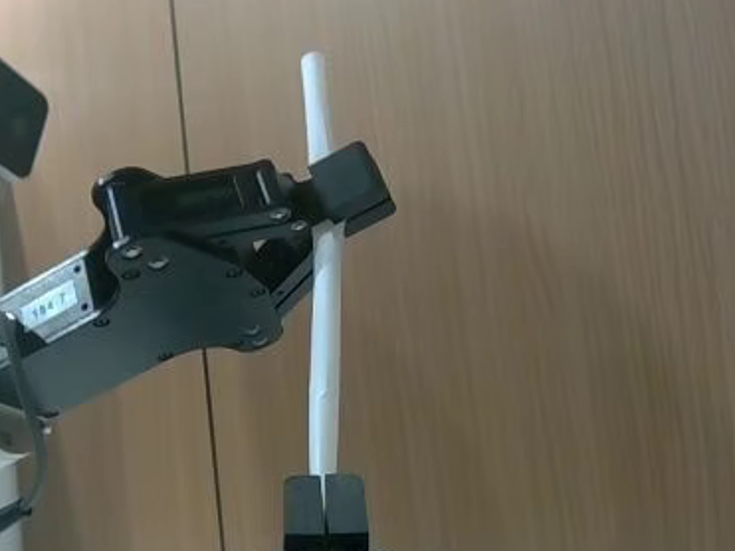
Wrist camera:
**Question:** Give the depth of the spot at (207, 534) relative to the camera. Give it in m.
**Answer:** 0.74 m, roughly.

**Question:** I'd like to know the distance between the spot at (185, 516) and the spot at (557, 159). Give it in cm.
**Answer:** Straight line: 49 cm.

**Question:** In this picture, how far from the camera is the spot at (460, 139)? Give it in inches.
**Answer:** I'd say 23 in.

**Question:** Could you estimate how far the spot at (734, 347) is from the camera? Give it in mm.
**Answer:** Approximately 478 mm.

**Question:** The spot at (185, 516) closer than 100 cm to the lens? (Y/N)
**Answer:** Y

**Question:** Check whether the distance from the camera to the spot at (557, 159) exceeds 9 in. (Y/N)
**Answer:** Y

